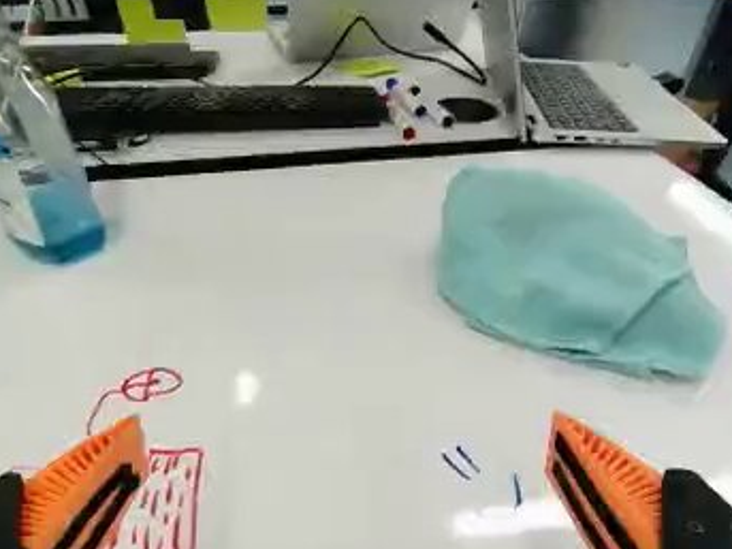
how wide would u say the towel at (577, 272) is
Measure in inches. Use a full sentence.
Edge to edge, the towel at (577, 272) spans 7.4 inches.
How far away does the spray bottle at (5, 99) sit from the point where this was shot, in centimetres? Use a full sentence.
Relative to the camera, the spray bottle at (5, 99) sits at a depth of 35.6 centimetres.
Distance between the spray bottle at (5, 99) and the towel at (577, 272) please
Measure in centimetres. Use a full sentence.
The direct distance between the spray bottle at (5, 99) and the towel at (577, 272) works out to 41.8 centimetres.
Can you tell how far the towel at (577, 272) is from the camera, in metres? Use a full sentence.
The depth of the towel at (577, 272) is 0.358 metres.
